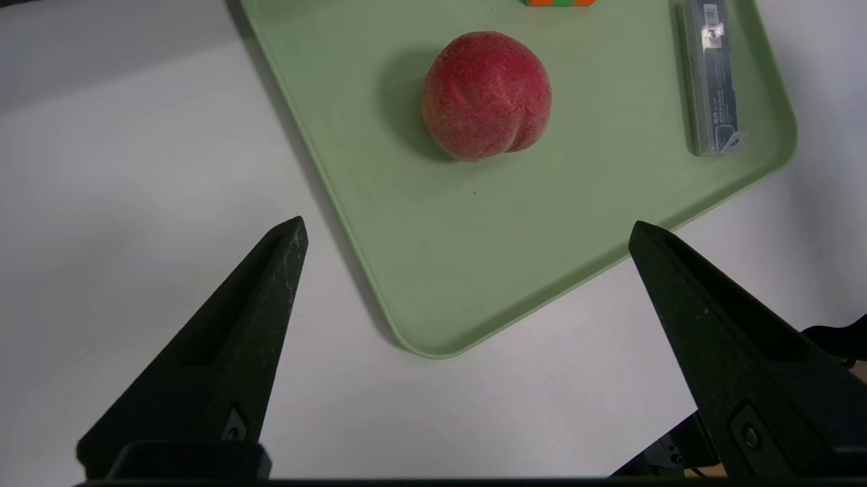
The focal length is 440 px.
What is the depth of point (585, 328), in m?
0.31
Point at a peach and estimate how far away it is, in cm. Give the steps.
Location: (485, 99)
Opposite edges: (422, 109), (548, 78)
Size in the image = √((548 − 422)² + (109 − 78)²) = 130 px
Real size ≈ 7.0 cm
Distance = focal length × real size / size in the image = 440 × 7.0 / 130 = 23.7 cm
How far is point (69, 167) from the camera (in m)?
0.22
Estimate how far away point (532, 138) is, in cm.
24.5
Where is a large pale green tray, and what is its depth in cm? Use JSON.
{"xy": [479, 237], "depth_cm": 28.7}
